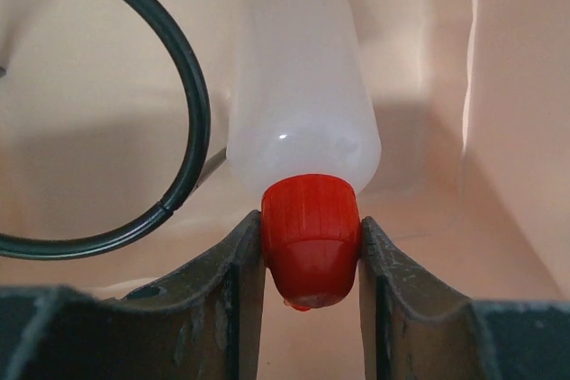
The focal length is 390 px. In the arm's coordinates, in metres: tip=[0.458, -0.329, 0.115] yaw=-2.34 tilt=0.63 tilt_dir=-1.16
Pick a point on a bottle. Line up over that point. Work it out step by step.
Bottle: at (303, 136)
Where the gripper would land: (317, 218)
Error right in the picture ≈ -0.007 m
Error up in the picture ≈ 0.036 m
Picture right, in the arm's axes = (cos(yaw), sin(yaw)) = (cos(-2.34), sin(-2.34)) = (-0.696, -0.718)
Picture up, in the arm's axes = (-sin(yaw), cos(yaw)) = (0.718, -0.696)
Move = error right × picture right + error up × picture up = -0.007 × (-0.696, -0.718) + 0.036 × (0.718, -0.696) = (0.031, -0.020) m
Goal = tip + move = (0.458, -0.329) + (0.031, -0.020) = (0.489, -0.349) m
Distance to move = √(0.031² + (-0.020)²) = 0.037 m
Lined up before moving (within 0.02 m)? 0.037 ≥ 0.02, so no
